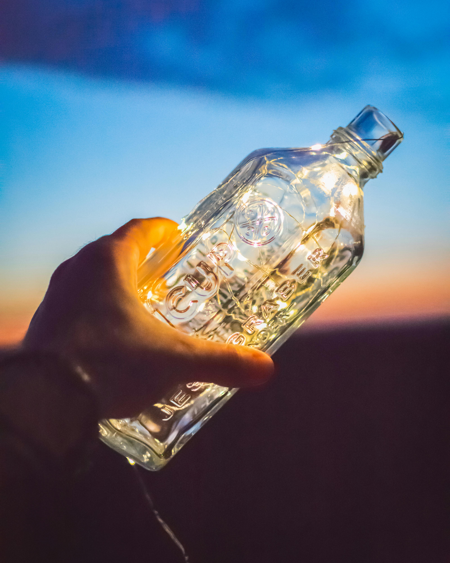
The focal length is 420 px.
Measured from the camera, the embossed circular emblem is 22cm away.
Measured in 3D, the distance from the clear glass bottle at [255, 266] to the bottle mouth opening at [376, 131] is 9cm.
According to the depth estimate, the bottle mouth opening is 22cm from the camera.
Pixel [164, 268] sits 22cm from the camera.
